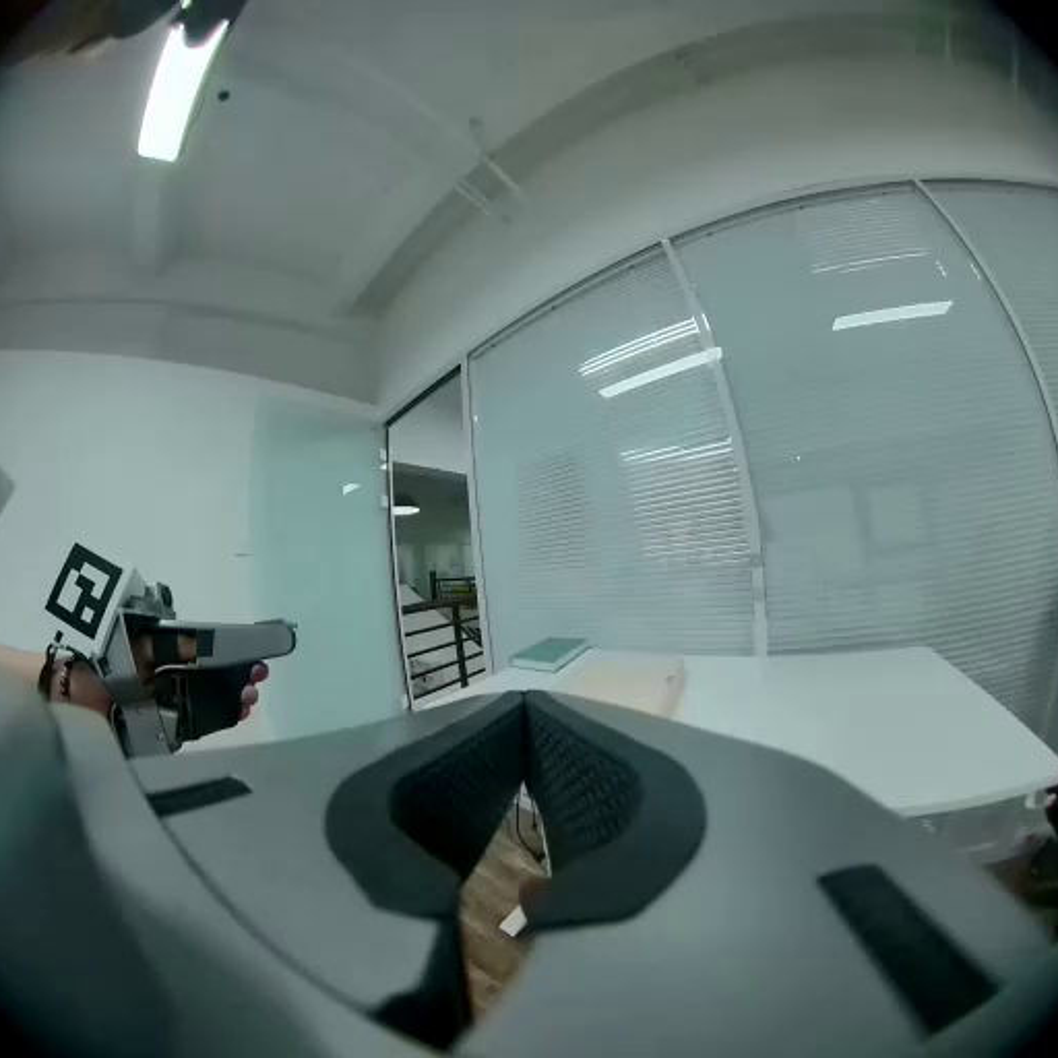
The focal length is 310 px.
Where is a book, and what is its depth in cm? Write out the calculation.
Pixel: (550, 656)
Endpoints: (515, 655), (581, 655)
Apparent size = 581 − 515 = 66 px
Physical size ≈ 21.7 cm
Distance from the camera = focal length × physical size ÷ apparent size = 310 × 21.7 ÷ 66 = 101.9 cm
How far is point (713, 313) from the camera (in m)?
0.820
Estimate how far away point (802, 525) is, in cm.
68.8
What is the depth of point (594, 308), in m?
1.113
